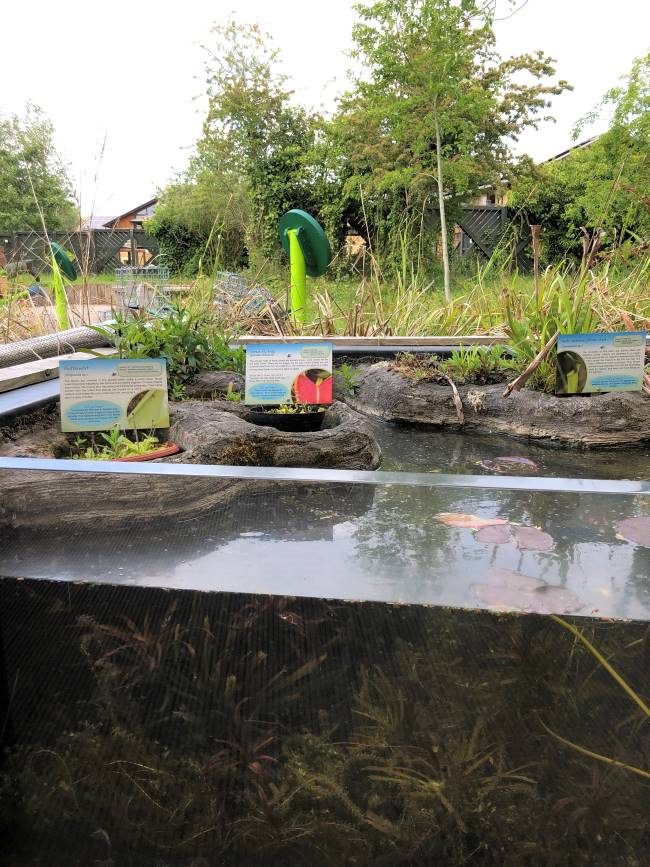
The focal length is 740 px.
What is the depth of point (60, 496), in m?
1.039
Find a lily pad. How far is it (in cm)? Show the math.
Position in the image: (524, 594)
Edges: (472, 585), (582, 604)
Span in the image = √((582 − 472)² + (604 − 585)²) = 112 px
Real span ≈ 13.3 cm
Distance from the camera = focal length × real span / span in the image = 740 × 13.3 / 112 = 87.9 cm
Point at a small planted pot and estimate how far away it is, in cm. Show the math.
Position in the image: (288, 419)
Edges: (246, 417), (322, 420)
Span in the image = √((322 − 246)² + (420 − 417)²) = 76 px
Real span ≈ 17.9 cm
Distance from the camera = focal length × real span / span in the image = 740 × 17.9 / 76 = 174.3 cm
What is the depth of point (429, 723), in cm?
94.0
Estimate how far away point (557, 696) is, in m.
0.912
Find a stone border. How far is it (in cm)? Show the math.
Position in the image: (269, 442)
Edges: (169, 430), (379, 448)
Span in the image = √((379 − 169)² + (448 − 430)²) = 211 px
Real span ≈ 42.7 cm
Distance from the camera = focal length × real span / span in the image = 740 × 42.7 / 211 = 149.8 cm
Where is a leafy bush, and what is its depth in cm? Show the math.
Position in the image: (175, 342)
Edges: (95, 328), (243, 354)
Span in the image = √((243 − 95)² + (354 − 328)²) = 150 px
Real span ≈ 41.2 cm
Distance from the camera = focal length × real span / span in the image = 740 × 41.2 / 150 = 203.3 cm
